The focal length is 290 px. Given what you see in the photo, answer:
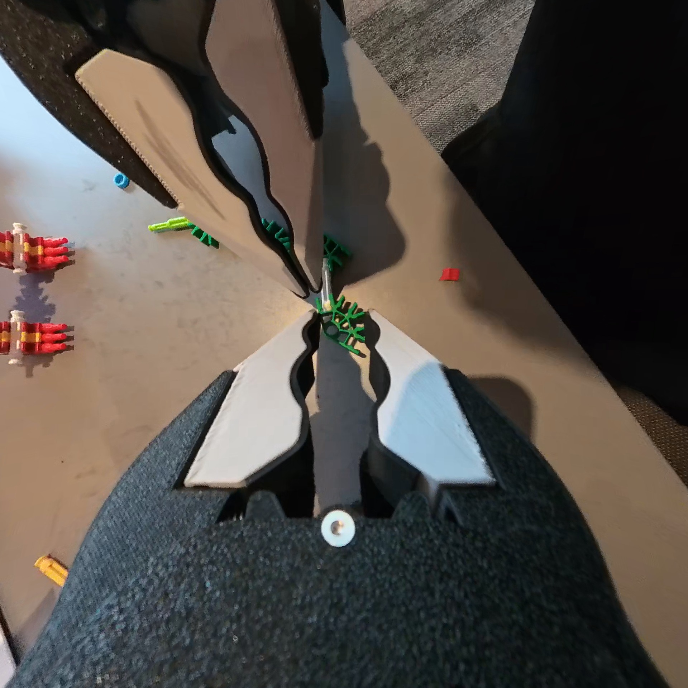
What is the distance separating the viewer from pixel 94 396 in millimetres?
184

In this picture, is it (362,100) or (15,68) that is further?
(362,100)

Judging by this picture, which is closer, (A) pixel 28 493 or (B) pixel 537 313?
(B) pixel 537 313

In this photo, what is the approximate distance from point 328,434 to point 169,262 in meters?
0.15

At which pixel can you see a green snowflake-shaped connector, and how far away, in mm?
(342, 328), 158 mm

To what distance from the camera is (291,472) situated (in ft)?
0.23

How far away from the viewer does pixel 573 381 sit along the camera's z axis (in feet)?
0.47

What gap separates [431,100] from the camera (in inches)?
36.46

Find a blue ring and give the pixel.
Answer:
(120, 181)

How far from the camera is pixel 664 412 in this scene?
191mm

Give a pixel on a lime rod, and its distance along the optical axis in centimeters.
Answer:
(167, 224), 18.2 centimeters

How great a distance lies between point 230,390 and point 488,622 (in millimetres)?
76

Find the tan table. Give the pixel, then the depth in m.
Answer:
(148, 372), 0.179 m

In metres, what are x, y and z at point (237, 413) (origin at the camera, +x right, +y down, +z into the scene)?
(-0.029, 0.019, 0.079)

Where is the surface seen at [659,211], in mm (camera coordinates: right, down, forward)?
(153, -64, 140)

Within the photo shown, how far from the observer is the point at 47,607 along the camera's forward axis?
0.18 meters

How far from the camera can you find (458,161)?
0.26m

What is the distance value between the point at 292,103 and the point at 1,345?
0.22 meters

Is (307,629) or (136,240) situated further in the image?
(136,240)

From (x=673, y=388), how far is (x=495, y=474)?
20.4 centimetres

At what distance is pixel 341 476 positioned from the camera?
0.511 feet

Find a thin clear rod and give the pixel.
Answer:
[325,277]
